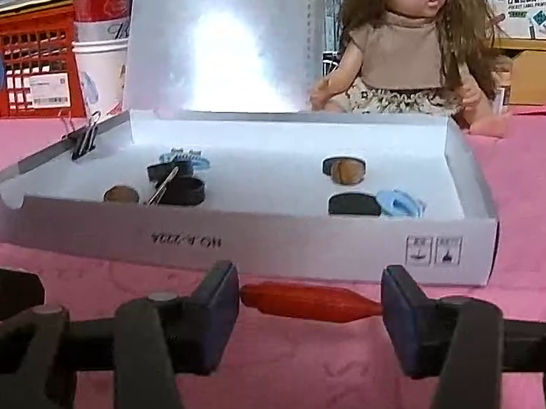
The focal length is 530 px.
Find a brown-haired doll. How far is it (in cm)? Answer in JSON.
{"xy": [415, 22], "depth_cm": 54.4}
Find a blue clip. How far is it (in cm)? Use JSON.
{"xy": [395, 199], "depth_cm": 31.8}
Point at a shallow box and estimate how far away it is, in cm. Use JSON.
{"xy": [264, 219], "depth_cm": 24.8}
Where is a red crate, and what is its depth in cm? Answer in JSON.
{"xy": [35, 45], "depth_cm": 61.8}
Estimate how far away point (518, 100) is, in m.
0.629
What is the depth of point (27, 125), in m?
0.594
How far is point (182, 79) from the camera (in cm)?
57.8
